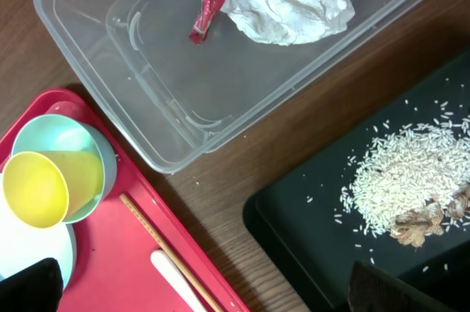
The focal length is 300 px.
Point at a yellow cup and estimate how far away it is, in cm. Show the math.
Location: (52, 179)
Endpoints: (52, 152), (53, 224)
Size in pixels = √((53 - 52)² + (224 - 152)²) = 72 px
Real size ≈ 7.0 cm
Depth = focal length × real size / size in pixels = 300 × 7.0 / 72 = 29.2 cm
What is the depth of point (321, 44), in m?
0.280
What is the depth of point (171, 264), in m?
0.348
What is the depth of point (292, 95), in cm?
29.7
